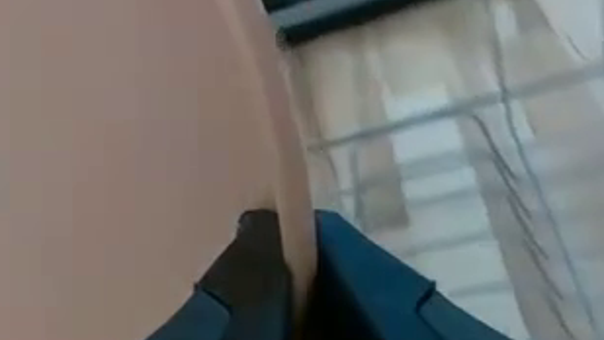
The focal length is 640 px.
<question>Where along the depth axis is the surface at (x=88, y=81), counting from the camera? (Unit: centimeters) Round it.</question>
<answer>~12 centimeters.</answer>
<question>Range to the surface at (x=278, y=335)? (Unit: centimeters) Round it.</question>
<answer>~7 centimeters.</answer>
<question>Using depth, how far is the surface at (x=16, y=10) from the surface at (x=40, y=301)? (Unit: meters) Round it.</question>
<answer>~0.07 meters.</answer>
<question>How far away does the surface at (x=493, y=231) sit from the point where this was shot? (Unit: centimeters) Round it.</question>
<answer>~40 centimeters.</answer>
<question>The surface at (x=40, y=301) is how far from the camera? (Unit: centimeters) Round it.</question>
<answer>~14 centimeters.</answer>
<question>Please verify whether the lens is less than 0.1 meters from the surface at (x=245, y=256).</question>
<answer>Yes.</answer>
